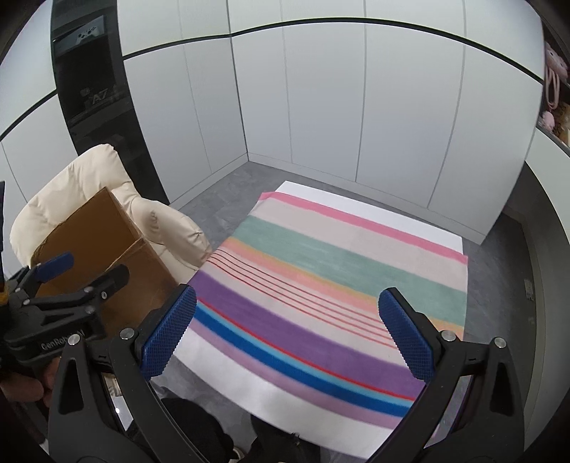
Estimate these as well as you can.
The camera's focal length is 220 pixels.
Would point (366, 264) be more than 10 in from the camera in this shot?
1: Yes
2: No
1
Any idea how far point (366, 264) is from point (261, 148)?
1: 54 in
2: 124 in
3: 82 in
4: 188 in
1
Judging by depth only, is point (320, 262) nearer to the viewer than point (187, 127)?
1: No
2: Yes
2
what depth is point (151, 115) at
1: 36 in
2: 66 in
1
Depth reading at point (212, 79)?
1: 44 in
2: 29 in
1
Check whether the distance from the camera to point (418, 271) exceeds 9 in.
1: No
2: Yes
2
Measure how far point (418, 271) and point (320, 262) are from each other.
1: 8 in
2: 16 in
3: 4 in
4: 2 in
1
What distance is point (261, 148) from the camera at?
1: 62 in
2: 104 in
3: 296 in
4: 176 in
1
